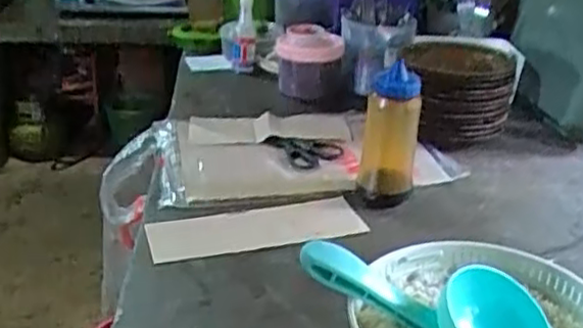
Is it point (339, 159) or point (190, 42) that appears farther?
point (190, 42)

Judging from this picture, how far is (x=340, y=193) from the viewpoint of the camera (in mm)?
939

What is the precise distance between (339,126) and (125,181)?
0.788 m

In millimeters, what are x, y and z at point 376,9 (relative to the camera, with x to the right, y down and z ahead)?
(167, -304, 1325)

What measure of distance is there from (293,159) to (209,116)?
233 mm

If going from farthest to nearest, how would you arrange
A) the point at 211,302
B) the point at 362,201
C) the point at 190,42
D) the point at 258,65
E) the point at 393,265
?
the point at 190,42 → the point at 258,65 → the point at 362,201 → the point at 211,302 → the point at 393,265

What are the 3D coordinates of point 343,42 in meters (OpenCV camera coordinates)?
(0.102, -0.237, 1.311)

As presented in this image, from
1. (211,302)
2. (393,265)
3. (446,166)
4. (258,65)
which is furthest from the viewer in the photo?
(258,65)

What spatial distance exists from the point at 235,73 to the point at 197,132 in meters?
0.384

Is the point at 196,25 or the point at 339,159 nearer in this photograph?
the point at 339,159

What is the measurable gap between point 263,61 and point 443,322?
38.30 inches

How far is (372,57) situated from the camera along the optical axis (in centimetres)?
126.8

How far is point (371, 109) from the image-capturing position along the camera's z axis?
85.6 centimetres

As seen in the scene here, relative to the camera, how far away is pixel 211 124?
1.161 m

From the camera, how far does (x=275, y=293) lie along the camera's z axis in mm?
725

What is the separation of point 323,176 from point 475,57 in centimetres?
42.7

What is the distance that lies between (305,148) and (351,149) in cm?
7.1

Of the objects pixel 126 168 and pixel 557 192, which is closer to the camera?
pixel 557 192

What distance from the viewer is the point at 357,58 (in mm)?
1287

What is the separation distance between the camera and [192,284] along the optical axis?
739 millimetres

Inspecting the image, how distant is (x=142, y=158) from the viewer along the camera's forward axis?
1.651m

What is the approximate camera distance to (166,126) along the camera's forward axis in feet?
3.603

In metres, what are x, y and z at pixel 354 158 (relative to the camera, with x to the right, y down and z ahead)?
(0.096, -0.008, 1.014)
